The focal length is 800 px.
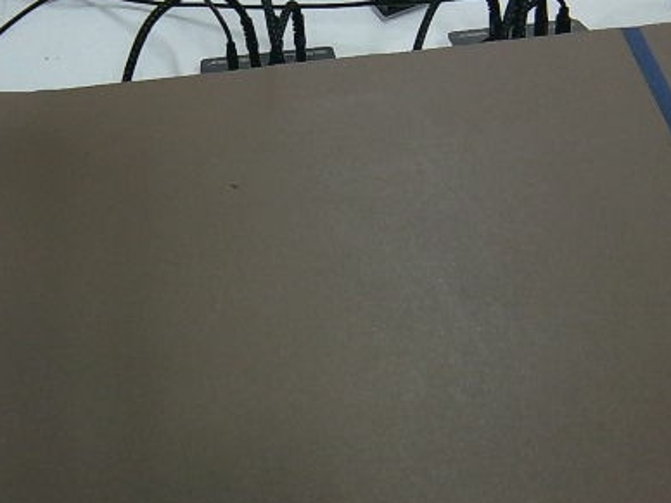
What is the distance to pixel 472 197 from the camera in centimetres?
36.9

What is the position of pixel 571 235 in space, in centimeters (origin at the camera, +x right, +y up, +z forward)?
(10.3, 0.7, 35.6)

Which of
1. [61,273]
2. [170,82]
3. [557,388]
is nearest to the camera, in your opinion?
[557,388]

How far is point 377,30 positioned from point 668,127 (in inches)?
10.17

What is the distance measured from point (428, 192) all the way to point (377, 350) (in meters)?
0.086

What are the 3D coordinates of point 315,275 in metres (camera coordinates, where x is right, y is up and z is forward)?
(-0.009, -0.010, 0.345)

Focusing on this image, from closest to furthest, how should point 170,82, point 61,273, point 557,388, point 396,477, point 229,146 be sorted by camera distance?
point 396,477
point 557,388
point 61,273
point 229,146
point 170,82

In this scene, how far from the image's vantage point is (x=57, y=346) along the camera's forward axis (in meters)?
0.324

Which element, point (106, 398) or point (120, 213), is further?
point (120, 213)

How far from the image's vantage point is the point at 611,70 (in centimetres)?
41.6

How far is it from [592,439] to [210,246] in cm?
17.4

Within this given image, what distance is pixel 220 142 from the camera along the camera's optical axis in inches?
15.32

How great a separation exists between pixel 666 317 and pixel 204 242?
7.71 inches

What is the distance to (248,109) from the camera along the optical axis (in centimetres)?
40.1

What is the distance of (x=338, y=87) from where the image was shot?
411 mm

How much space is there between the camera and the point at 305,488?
11.46 inches

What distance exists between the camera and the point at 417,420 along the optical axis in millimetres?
307

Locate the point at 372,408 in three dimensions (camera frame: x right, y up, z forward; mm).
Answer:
(14, -60, 309)

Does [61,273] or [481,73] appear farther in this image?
[481,73]

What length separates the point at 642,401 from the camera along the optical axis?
31.1cm

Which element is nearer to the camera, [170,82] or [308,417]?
[308,417]

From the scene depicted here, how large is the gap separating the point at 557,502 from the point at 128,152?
24.5cm

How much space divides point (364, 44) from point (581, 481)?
1.241ft
